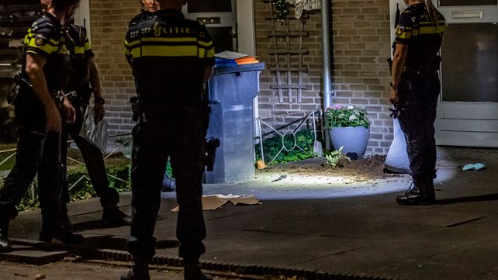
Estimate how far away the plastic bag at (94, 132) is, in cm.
902.3
